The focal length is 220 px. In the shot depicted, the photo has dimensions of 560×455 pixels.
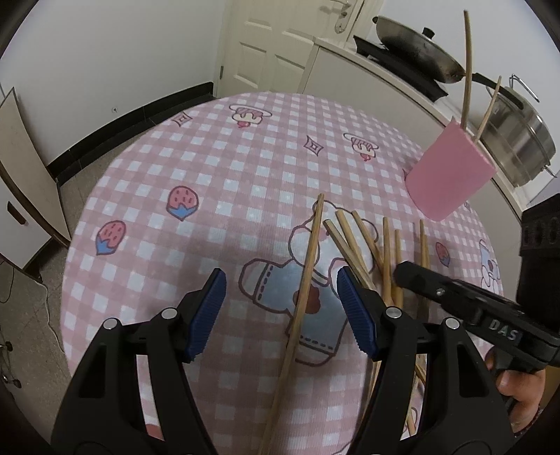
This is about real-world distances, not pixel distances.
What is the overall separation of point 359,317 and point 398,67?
1.822 ft

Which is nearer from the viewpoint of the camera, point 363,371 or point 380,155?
point 363,371

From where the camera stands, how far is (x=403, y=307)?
0.498 ft

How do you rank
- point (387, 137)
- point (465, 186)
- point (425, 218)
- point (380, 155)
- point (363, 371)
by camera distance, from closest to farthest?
point (363, 371) → point (465, 186) → point (425, 218) → point (380, 155) → point (387, 137)

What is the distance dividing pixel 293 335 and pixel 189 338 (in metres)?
0.079

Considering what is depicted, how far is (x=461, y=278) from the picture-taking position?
0.187 metres

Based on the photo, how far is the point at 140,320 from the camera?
104mm

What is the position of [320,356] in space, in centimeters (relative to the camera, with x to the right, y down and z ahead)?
(2.5, 9.2, 12.0)

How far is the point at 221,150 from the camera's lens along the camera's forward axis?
0.196 metres

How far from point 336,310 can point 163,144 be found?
0.212 meters

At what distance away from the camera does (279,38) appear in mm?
886

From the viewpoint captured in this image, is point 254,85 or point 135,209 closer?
point 135,209

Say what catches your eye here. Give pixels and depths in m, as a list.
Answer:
- table [209, 168]: 0.181 m

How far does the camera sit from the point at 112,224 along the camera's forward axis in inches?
5.09

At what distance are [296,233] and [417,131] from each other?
43.5cm

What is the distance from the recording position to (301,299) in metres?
0.138

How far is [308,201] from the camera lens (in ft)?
0.615

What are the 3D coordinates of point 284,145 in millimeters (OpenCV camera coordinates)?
(2, -76, 222)
